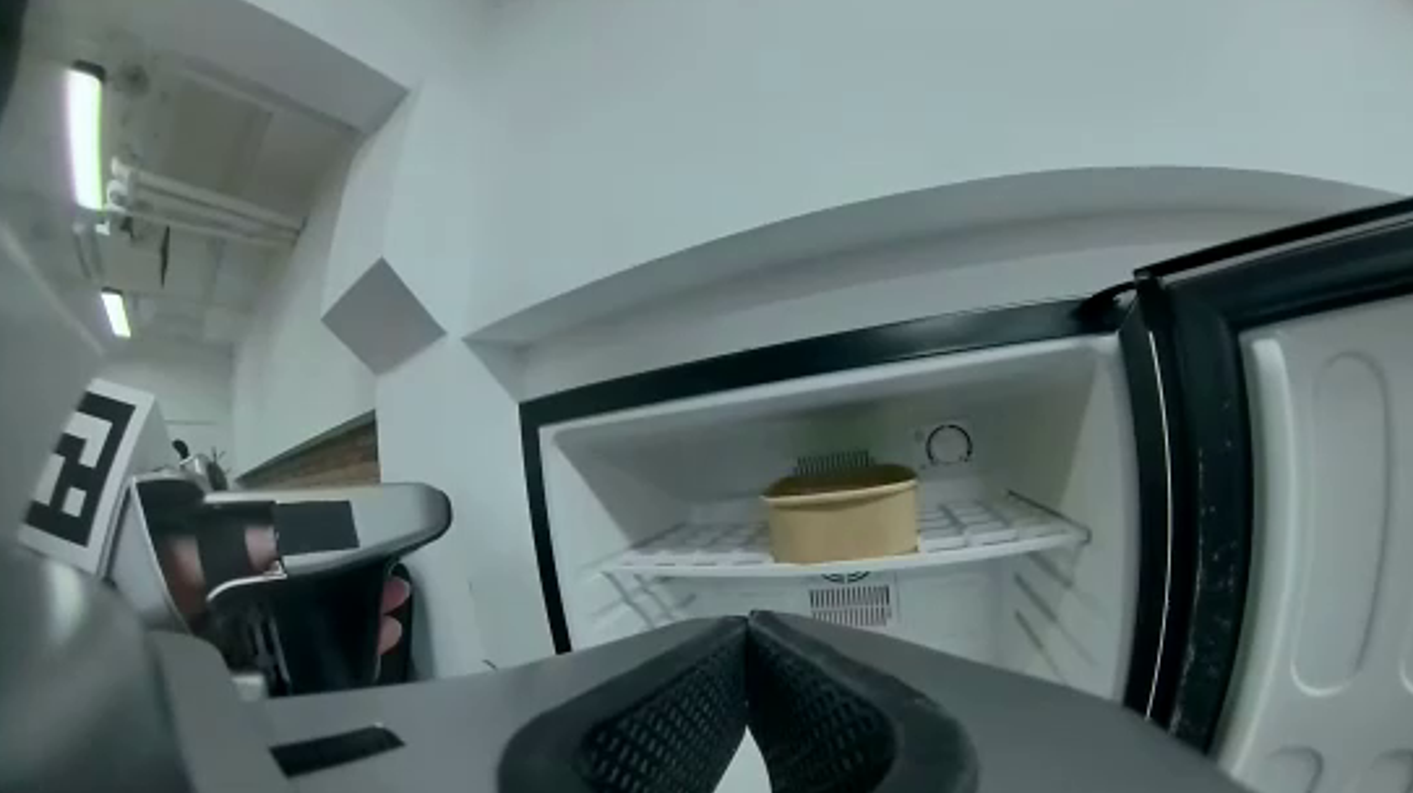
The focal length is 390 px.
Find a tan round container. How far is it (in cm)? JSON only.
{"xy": [838, 517], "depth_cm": 24.2}
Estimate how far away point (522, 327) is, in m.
0.72
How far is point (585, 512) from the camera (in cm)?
29.7
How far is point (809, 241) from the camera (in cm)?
55.7
